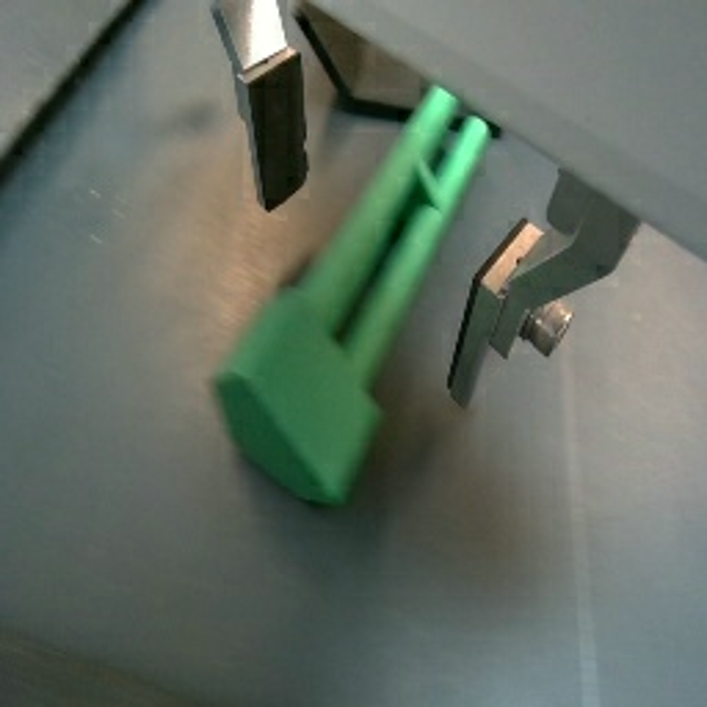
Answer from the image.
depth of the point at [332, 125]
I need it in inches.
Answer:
About 8.7 in.
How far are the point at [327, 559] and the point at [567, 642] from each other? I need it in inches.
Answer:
About 2.7 in.
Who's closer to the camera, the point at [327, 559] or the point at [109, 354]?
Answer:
The point at [327, 559].
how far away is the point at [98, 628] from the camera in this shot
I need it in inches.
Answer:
About 4.7 in.
